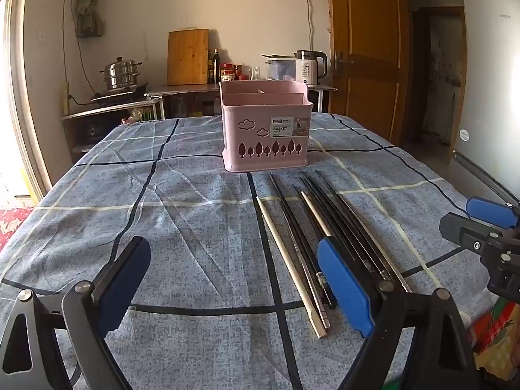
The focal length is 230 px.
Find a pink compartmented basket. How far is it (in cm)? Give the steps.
Pixel: (266, 127)
Edges: (222, 127), (310, 123)
Apparent span = sqrt((310 - 222)^2 + (127 - 123)^2) = 88 px
Physical span ≈ 14.4 cm
Distance from the camera = focal length * physical span / apparent span = 230 * 14.4 / 88 = 37.6 cm
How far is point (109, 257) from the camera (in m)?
0.209
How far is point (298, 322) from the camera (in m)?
0.151
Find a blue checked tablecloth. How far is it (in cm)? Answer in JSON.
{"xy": [182, 212], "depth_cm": 28.2}
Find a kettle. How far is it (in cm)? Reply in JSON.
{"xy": [310, 65], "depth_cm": 124.4}
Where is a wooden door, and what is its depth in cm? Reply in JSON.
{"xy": [368, 37], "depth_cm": 123.0}
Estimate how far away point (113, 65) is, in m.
1.245
